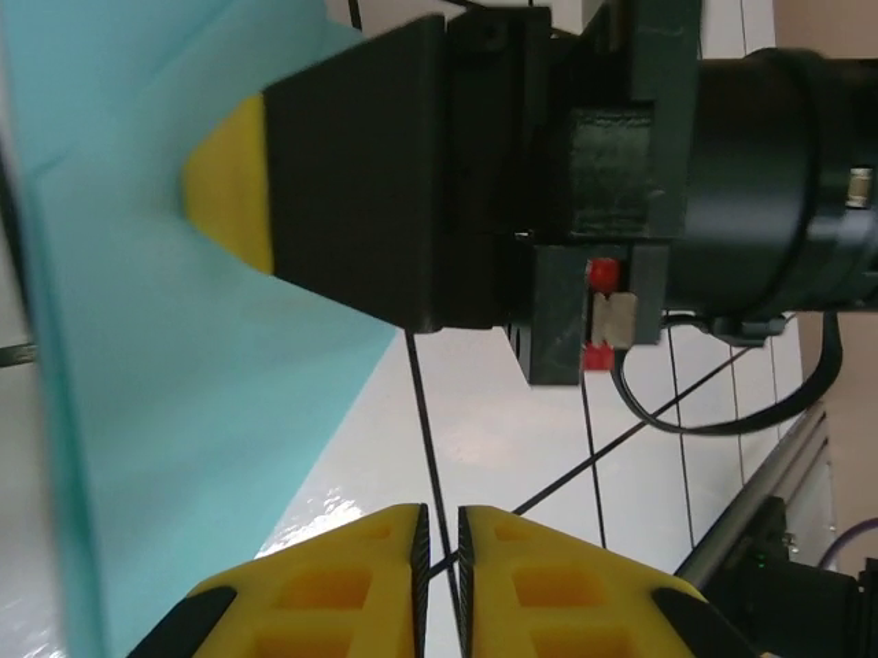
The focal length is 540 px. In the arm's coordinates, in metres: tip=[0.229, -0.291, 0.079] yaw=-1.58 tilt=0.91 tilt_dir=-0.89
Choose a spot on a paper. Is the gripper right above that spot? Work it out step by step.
Paper: pixel (163, 411)
Going straight down, the gripper lands at: (254, 472)
Gap right in the image ~ -0.023 m
Gap up in the image ~ 0.017 m
Image right, in the arm's axes = (cos(yaw), sin(yaw)) = (cos(-1.58), sin(-1.58)) = (-0.009, -1.000)
Image up, in the arm's axes = (-sin(yaw), cos(yaw)) = (1.000, -0.009)
Move = gap right * image right + gap up * image up = -0.023 * (-0.009, -1.000) + 0.017 * (1.000, -0.009) = (0.017, 0.023) m
Goal = tip + move = (0.229, -0.291) + (0.017, 0.023) = (0.246, -0.268) m
Length of the move = sqrt(0.017**2 + 0.023**2) = 0.029 m
Lined up (within 0.02 m)? 0.029 >= 0.02, so no
